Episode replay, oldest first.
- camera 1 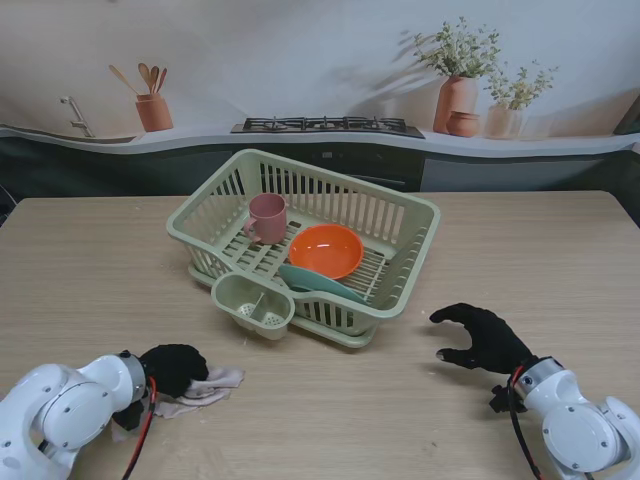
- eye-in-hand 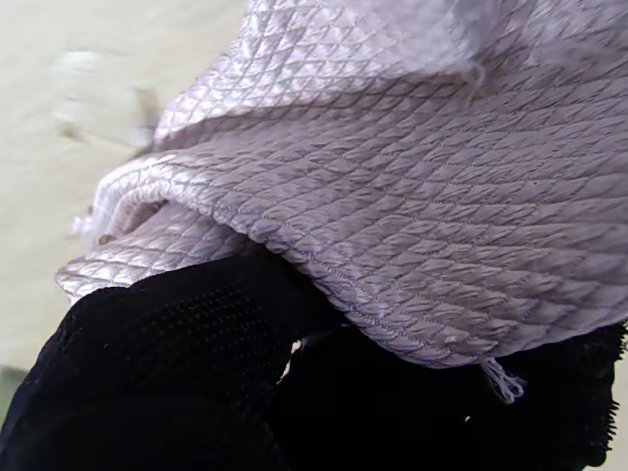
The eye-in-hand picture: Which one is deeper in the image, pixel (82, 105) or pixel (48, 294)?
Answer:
Pixel (48, 294)
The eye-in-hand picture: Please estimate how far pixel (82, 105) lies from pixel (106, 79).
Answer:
1.3 centimeters
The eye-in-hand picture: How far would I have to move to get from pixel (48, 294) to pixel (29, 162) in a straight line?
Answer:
8.8 centimeters
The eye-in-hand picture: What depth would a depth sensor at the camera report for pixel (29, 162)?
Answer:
12.0 centimeters
